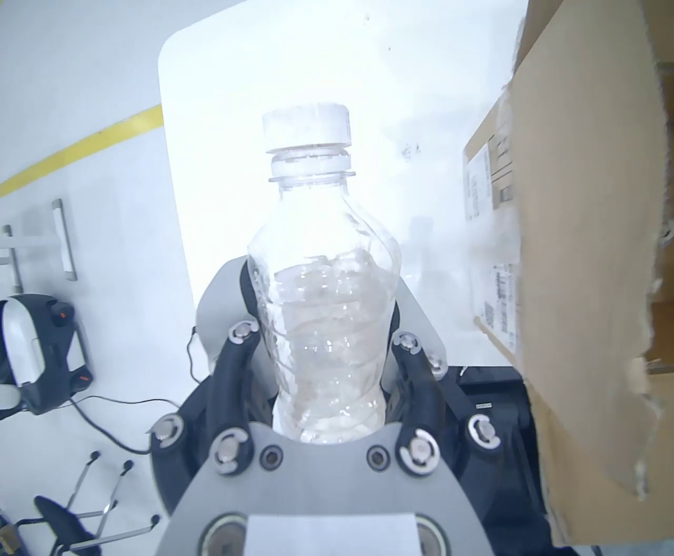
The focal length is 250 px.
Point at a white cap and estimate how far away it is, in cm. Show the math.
Position in the image: (321, 122)
Opposite edges: (264, 131), (349, 123)
Size in pixels = √((349 - 264)² + (131 - 123)²) = 85 px
Real size ≈ 3.1 cm
Distance from the camera = focal length × real size / size in pixels = 250 × 3.1 / 85 = 9.1 cm
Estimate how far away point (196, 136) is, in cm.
42.3
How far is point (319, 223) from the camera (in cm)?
8.8
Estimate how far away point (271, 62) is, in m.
0.372
